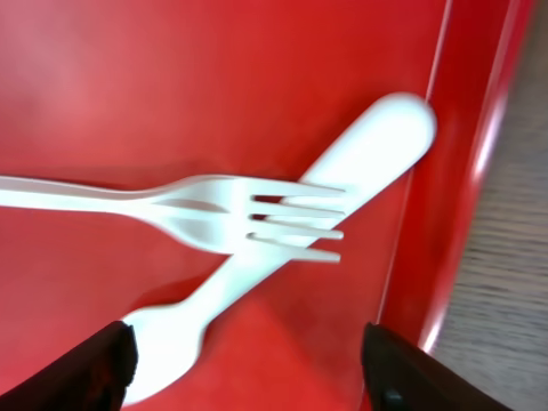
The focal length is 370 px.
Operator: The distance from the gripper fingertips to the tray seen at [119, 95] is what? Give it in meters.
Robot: 0.091 m.
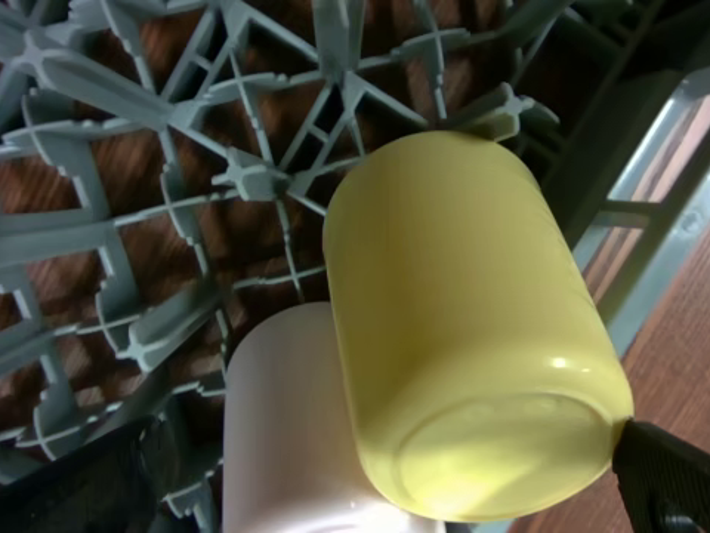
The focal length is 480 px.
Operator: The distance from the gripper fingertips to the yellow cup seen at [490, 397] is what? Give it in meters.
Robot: 0.022 m.
